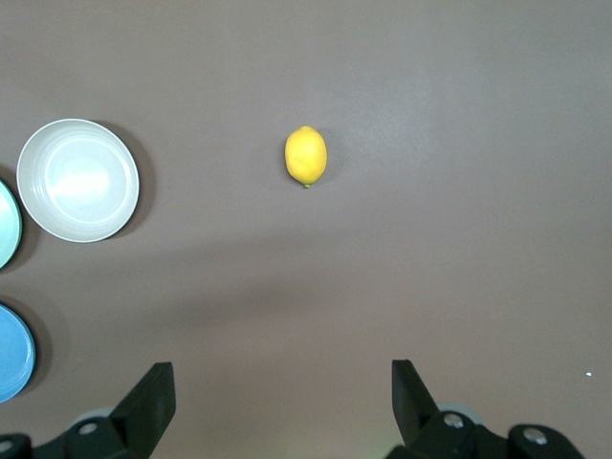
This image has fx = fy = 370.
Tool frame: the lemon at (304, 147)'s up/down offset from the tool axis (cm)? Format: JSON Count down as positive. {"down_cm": -13.7}
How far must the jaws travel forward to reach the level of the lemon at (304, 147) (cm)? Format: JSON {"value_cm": 40.3}
